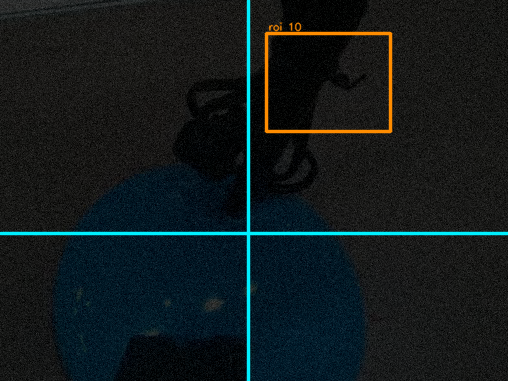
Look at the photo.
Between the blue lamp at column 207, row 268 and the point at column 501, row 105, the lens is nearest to the blue lamp at column 207, row 268.
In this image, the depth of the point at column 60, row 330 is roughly 0.191 meters.
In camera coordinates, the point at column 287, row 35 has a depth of 0.146 meters.
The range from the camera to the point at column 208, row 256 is 0.223 meters.
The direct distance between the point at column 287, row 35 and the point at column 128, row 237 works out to 0.115 meters.
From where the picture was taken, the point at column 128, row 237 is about 0.215 meters away.
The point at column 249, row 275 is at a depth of 0.225 meters.
